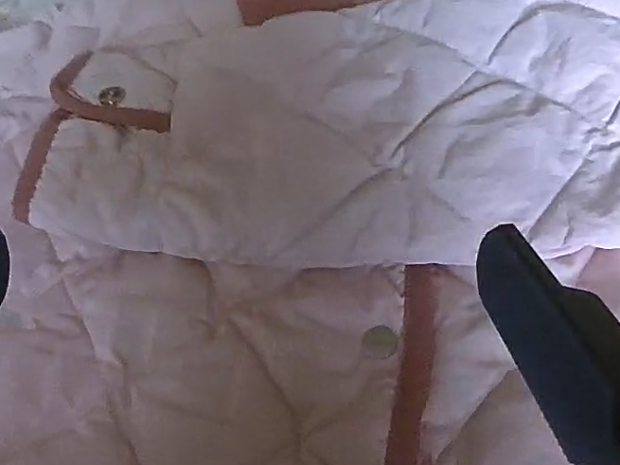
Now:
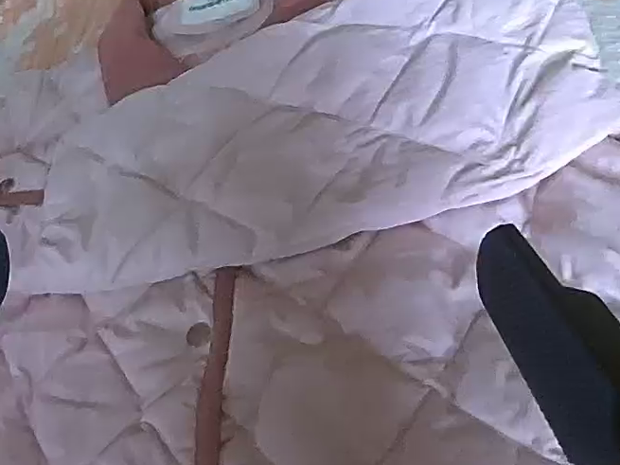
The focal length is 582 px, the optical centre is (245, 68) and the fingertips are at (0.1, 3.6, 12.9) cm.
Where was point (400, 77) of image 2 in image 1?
out of view
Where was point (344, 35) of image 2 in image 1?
[570, 15]
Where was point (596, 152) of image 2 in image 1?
out of view
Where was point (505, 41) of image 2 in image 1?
out of view
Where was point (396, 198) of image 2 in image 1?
out of view
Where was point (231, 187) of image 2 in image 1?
[449, 166]
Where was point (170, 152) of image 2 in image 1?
[364, 102]
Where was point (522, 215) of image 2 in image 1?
out of view
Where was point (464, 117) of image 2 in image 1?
out of view
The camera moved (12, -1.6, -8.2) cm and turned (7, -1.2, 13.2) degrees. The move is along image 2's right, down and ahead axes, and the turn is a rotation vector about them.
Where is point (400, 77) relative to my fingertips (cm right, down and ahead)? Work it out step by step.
Match in image 1: out of view, so can't triangulate
Estimated depth: about 33.2 cm
Right of the camera: about 9.1 cm
Down from the camera: about 0.5 cm
From the fingertips = (right, down, depth) - fingertips = (9.1, 0.5, 33.2) - (0.1, 3.6, 12.9) = (9.0, -3.1, 20.3) cm
Between the fingers? no
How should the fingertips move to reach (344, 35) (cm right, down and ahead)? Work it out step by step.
Match in image 1: (570, 15)
Lens distortion: too large to triangulate
Estimated depth: about 37.4 cm
Right of the camera = (x - centre x) * depth / focal length = (344 - 245) * 37.4 / 582 = 6.4 cm
Down from the camera = (y - centre y) * depth / focal length = (35 - 68) * 37.4 / 582 = -2.1 cm
From the fingertips = (right, down, depth) - fingertips = (6.4, -2.1, 37.4) - (0.1, 3.6, 12.9) = (6.3, -5.7, 24.5) cm
Between the fingers? no
